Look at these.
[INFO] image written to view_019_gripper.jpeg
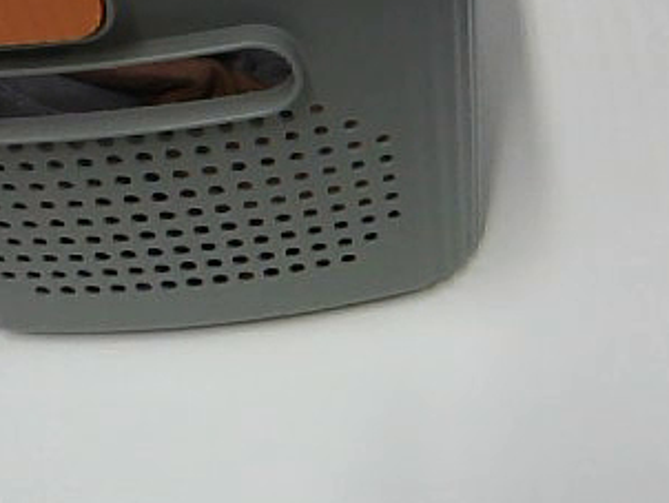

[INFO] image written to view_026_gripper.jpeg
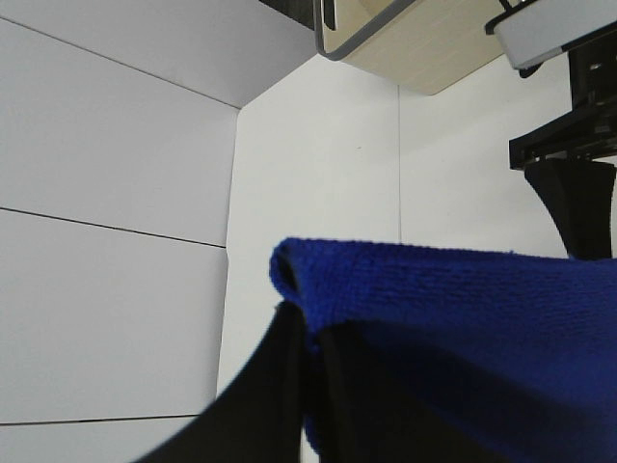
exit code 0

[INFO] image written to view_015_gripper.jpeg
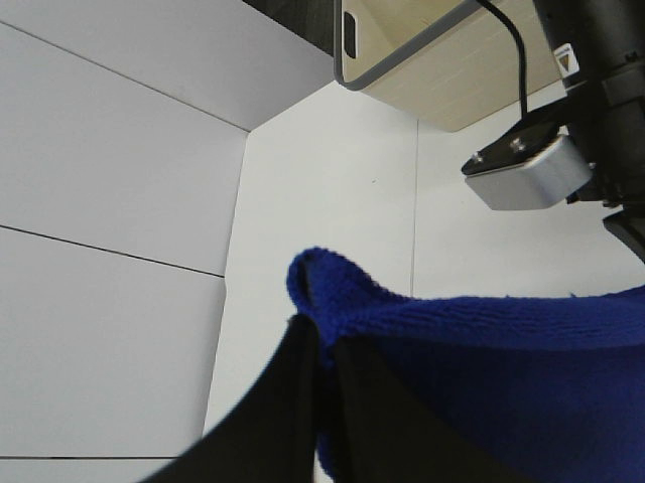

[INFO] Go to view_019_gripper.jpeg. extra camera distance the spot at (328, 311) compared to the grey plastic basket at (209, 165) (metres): 0.076
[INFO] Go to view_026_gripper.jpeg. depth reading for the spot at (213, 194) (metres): 1.186
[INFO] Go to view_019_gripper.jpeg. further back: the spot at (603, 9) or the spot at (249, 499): spot at (603, 9)
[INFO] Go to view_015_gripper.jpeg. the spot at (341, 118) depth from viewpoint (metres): 0.998
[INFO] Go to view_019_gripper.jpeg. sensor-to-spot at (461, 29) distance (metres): 0.374
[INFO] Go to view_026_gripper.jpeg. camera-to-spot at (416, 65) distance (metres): 0.676
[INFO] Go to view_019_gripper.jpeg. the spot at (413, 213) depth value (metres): 0.424
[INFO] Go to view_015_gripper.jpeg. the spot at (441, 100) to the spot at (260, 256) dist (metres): 0.557
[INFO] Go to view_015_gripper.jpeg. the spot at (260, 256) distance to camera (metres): 1.075
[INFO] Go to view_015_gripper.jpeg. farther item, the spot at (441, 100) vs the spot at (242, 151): spot at (242, 151)
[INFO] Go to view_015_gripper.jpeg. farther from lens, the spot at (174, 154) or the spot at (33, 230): spot at (174, 154)
